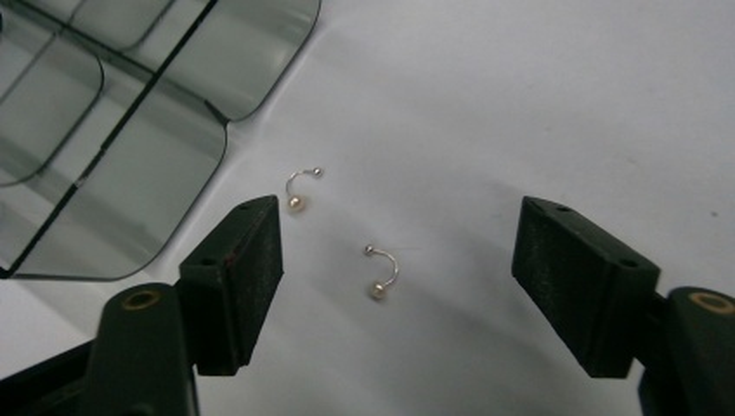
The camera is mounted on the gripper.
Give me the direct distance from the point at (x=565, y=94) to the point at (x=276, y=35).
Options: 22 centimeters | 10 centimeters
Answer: 10 centimeters
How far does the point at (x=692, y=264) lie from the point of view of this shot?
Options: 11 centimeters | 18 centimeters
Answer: 11 centimeters
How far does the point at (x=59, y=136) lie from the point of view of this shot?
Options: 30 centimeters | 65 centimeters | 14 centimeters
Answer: 14 centimeters
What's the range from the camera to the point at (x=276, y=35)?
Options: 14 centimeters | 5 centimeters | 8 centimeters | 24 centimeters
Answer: 14 centimeters
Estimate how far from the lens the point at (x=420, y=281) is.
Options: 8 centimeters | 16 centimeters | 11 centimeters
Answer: 11 centimeters
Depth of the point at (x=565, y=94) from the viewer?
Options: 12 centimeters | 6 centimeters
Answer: 12 centimeters
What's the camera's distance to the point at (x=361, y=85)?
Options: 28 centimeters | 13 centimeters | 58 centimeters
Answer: 13 centimeters
